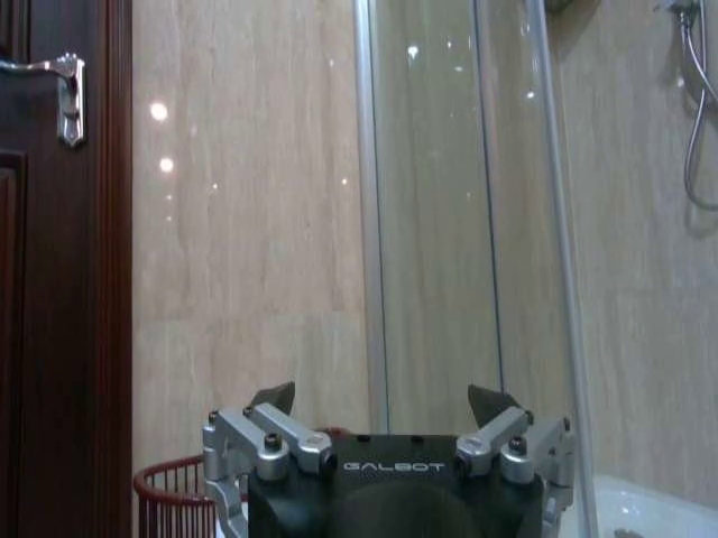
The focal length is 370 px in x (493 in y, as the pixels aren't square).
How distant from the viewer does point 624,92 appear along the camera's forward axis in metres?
1.154

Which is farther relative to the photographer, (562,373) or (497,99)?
(497,99)

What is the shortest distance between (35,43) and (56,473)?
0.622 m

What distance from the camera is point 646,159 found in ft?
3.573

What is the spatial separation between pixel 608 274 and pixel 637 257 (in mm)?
87

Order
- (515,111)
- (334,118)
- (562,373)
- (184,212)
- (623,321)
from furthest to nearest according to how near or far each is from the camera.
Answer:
1. (623,321)
2. (334,118)
3. (184,212)
4. (515,111)
5. (562,373)

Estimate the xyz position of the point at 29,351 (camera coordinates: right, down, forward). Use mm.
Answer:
(-607, 106, 663)

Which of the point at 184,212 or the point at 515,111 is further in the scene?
the point at 184,212

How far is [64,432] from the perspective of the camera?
663 millimetres

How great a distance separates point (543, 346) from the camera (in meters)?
0.517

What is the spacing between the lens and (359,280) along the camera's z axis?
0.862 m

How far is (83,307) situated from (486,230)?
2.455 feet

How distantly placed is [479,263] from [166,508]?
0.543 metres

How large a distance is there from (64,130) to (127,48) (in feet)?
0.584

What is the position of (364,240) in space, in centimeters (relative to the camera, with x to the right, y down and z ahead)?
(0.2, -6.0, 87.5)

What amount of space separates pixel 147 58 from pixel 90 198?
238 millimetres

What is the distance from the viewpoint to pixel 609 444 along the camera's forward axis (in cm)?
110.6

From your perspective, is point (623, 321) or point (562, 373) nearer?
point (562, 373)

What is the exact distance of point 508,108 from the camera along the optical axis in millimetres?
570

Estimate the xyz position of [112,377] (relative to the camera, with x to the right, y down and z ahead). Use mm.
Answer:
(-431, 134, 626)

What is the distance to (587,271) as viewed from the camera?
1207 mm

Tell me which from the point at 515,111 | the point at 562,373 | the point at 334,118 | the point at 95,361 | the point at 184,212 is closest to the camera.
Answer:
the point at 562,373

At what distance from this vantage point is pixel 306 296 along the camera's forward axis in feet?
2.628
